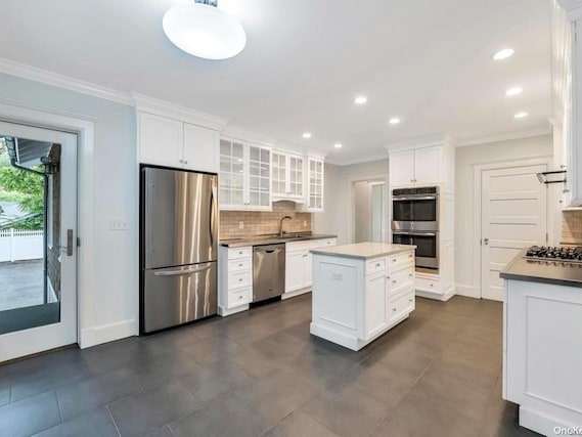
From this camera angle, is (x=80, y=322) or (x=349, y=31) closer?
(x=349, y=31)

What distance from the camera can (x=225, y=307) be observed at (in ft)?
11.8

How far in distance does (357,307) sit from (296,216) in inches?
119

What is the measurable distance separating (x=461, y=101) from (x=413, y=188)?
65.6 inches

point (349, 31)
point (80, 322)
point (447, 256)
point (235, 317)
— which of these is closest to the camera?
point (349, 31)

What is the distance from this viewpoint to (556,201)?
3405 mm

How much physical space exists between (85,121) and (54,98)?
10.6 inches

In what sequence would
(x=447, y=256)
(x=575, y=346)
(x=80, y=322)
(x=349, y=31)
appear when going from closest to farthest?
(x=575, y=346) → (x=349, y=31) → (x=80, y=322) → (x=447, y=256)

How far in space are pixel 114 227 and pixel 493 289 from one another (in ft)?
17.1

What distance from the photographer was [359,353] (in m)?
2.60

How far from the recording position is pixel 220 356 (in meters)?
2.55

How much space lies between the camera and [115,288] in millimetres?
2911

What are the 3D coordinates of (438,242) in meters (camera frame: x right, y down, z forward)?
(2.24, 0.36, 4.22)

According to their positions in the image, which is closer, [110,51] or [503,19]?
[503,19]

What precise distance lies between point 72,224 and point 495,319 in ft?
16.0

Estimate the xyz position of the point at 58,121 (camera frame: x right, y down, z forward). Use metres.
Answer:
(-2.13, -0.89, 2.59)

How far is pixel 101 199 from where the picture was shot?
2.83m

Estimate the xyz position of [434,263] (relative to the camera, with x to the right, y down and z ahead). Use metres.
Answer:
(2.19, 0.69, 4.24)

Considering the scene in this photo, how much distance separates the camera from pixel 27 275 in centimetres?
261

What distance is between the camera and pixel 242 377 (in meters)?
2.22

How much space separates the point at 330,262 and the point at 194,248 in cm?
162

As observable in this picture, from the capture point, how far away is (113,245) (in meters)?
2.90
